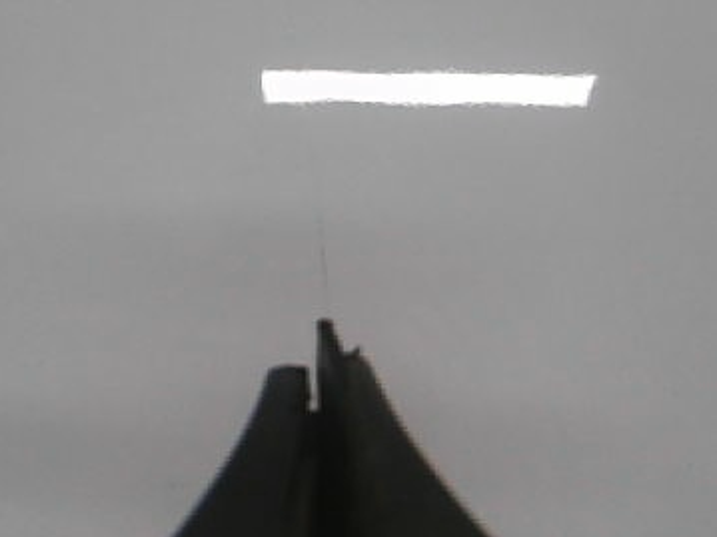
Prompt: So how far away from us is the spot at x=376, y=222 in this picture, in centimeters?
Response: ~31.3 cm

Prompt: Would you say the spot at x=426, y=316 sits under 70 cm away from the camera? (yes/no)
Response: yes

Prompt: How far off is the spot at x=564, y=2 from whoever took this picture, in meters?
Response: ~0.305 m

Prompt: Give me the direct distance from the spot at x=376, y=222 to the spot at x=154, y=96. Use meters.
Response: ~0.082 m

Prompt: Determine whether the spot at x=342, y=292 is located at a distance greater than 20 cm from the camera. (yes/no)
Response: yes

